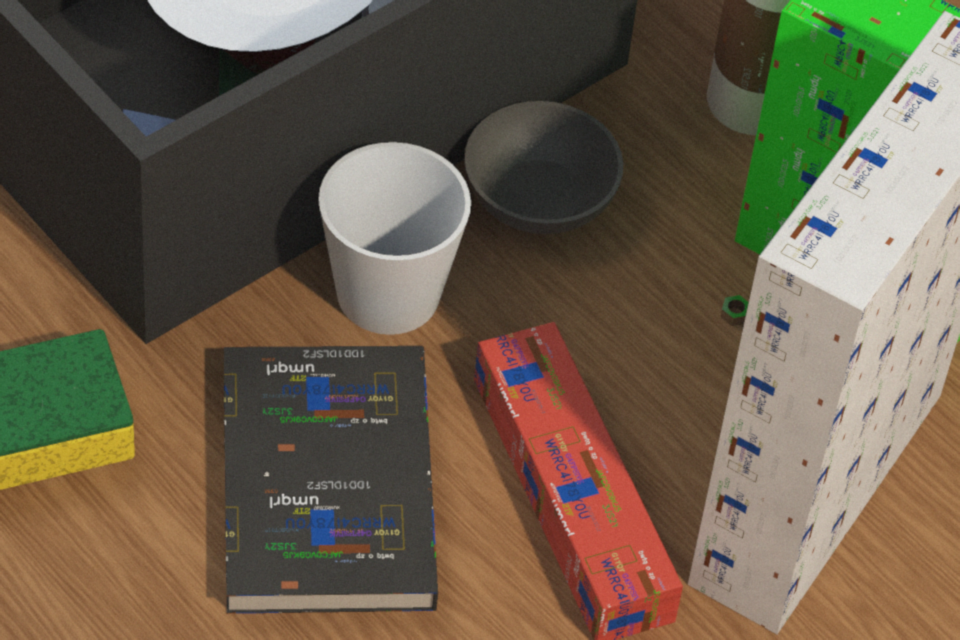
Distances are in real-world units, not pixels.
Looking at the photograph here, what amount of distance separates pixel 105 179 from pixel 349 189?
0.513ft

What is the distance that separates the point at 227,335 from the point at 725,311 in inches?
11.85

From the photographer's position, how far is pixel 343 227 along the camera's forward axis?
6.349 feet

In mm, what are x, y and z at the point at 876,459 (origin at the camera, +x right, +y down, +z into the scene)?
(226, 80, 1842)

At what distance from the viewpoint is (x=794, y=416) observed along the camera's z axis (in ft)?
5.51

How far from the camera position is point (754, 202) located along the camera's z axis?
1963 mm

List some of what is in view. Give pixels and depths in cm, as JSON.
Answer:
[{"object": "bowl", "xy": [543, 166], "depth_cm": 202.2}, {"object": "cup", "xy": [392, 221], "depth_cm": 195.4}]

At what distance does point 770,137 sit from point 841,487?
241 mm

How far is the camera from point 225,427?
186.8 centimetres

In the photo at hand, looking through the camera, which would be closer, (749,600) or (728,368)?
(749,600)

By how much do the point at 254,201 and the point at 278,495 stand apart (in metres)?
0.18

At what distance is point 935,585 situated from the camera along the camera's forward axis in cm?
185.7

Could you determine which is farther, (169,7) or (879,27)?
(169,7)

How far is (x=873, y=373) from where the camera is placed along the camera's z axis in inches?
66.92

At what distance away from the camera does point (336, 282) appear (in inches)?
75.84

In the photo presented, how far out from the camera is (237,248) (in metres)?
1.92

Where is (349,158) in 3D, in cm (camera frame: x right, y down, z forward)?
(-7.7, -9.5, 190.5)
